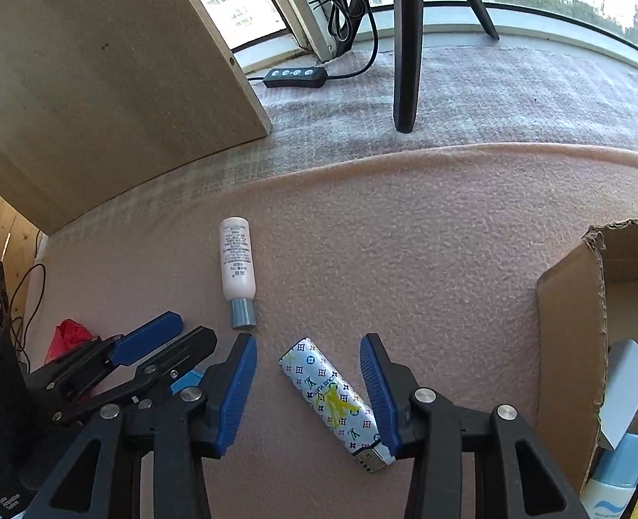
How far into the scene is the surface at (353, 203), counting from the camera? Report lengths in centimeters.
The camera depth at the surface at (353, 203) is 17.6 centimeters.

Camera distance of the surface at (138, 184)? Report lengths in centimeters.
The surface at (138, 184) lies at roughly 28.0 centimeters from the camera.

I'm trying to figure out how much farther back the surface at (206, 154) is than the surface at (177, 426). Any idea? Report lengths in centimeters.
In this image, the surface at (206, 154) is behind the surface at (177, 426) by roughly 18.6 centimeters.

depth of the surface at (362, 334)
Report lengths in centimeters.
From the lens, the surface at (362, 334) is about 14.8 centimeters away.

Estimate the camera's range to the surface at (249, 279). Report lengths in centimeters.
From where the picture was taken, the surface at (249, 279) is about 16.8 centimeters away.

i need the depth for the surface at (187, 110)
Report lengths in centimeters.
Measured from the camera, the surface at (187, 110) is 19.9 centimeters away.

